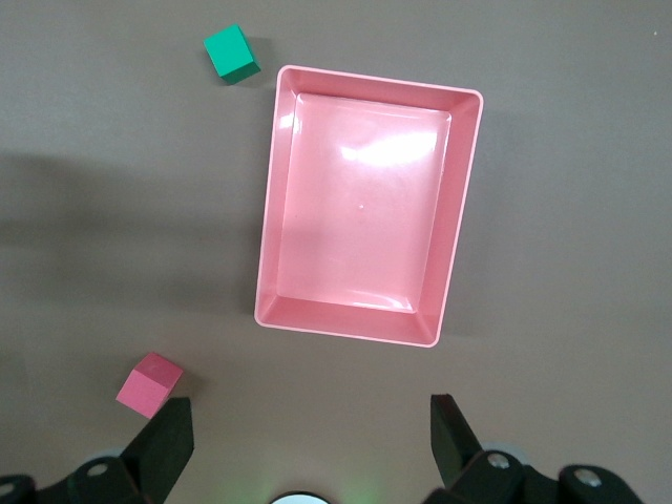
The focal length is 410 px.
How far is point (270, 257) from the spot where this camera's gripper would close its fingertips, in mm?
405

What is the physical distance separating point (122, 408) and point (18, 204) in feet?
1.183

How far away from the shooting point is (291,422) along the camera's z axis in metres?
0.669

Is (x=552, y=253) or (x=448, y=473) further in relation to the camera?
(x=552, y=253)

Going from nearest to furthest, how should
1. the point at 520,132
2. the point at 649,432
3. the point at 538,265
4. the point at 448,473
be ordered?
the point at 448,473 < the point at 520,132 < the point at 538,265 < the point at 649,432

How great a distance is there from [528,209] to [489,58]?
0.219m

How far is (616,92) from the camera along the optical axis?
0.558 meters

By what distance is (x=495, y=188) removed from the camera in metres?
0.587

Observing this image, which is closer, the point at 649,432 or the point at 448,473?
the point at 448,473

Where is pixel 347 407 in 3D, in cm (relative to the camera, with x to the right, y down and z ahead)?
(1.4, 25.2, 66.1)

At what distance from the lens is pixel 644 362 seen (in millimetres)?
636

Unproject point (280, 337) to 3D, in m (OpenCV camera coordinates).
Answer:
(-0.090, 0.132, 0.639)

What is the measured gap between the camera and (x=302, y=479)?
0.690 metres

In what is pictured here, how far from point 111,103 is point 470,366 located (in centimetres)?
66.7

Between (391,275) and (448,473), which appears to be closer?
(448,473)

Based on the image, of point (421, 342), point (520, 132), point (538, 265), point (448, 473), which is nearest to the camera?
point (448, 473)

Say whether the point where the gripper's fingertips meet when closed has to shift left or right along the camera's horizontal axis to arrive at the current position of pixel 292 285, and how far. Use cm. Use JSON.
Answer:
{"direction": "left", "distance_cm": 5.9}

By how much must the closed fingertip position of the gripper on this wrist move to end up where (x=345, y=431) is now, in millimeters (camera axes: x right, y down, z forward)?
(24, 234, 506)

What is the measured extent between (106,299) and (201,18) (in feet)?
1.442

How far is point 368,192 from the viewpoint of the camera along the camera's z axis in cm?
59.1

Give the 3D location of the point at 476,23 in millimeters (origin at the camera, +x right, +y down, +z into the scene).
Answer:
(187, -311, 544)

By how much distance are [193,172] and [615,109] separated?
0.605 meters

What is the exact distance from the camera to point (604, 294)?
0.615m

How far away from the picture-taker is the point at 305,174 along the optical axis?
588 millimetres

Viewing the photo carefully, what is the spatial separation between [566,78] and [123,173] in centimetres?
64.4

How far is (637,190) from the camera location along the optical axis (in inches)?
22.97

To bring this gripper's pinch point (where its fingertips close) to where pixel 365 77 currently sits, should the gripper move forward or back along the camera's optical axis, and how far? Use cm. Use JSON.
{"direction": "forward", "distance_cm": 30.7}
